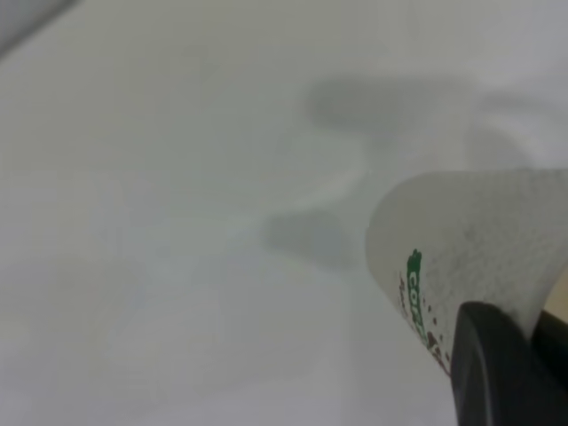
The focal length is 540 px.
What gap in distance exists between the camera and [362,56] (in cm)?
34.3

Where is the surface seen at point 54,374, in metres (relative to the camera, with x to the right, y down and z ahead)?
(-0.174, 0.115, 0.407)

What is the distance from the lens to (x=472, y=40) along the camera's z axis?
1.078 feet

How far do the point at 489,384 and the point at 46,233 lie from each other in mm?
368

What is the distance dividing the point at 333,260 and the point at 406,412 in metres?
0.111

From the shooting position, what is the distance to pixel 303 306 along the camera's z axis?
366 millimetres

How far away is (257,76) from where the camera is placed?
0.357 metres

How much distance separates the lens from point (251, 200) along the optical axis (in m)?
0.365

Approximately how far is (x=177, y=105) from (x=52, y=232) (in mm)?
132

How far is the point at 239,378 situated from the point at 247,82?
203 millimetres

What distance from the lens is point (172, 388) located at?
1.280 ft

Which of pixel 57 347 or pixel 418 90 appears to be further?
pixel 57 347

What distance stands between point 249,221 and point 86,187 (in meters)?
0.121

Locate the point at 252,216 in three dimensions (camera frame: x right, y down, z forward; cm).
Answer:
(-2.5, -0.2, 36.7)

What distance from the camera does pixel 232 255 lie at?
37.2 cm

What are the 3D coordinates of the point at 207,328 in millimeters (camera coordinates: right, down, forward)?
(-58, 77, 381)

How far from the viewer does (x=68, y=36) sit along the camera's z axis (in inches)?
14.95

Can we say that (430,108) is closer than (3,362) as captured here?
Yes

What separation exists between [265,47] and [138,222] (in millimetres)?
149

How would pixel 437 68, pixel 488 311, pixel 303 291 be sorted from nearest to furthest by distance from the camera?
pixel 488 311 → pixel 437 68 → pixel 303 291

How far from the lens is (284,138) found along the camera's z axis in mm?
357

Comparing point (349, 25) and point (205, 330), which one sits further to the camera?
point (205, 330)

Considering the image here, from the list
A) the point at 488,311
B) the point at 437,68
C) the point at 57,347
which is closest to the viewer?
the point at 488,311
